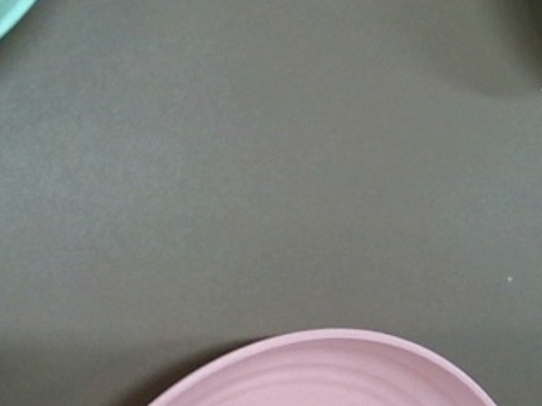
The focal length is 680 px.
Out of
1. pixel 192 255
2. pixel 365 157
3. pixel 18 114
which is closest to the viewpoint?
pixel 18 114

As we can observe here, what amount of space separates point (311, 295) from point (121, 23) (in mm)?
115

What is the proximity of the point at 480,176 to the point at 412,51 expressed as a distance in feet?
0.191

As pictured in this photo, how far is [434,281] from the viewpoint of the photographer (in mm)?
272

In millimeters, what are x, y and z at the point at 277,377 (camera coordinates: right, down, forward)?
(2, 59, 226)

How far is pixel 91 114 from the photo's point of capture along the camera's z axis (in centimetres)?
21.5

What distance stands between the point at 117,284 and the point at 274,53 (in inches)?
3.93

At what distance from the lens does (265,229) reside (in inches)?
9.45

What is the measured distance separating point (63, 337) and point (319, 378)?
89 mm

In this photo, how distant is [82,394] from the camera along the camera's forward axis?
206 mm

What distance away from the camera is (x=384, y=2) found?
0.271m

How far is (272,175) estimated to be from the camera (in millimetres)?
243

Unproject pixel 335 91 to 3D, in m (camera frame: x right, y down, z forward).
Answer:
(0.023, -0.041, 0.258)

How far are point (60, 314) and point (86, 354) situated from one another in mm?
15

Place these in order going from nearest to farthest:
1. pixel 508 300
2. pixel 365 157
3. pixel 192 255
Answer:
pixel 192 255, pixel 365 157, pixel 508 300

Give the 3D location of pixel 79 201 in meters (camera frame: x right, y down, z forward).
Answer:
(-0.061, 0.000, 0.211)

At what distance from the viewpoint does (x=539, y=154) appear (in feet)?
0.989

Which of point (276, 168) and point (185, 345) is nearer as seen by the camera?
point (185, 345)

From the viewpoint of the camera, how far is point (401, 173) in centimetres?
26.8

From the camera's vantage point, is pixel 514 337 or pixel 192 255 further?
pixel 514 337

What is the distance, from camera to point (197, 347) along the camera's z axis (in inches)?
8.87

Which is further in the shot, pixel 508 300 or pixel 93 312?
pixel 508 300

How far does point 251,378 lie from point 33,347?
0.233ft
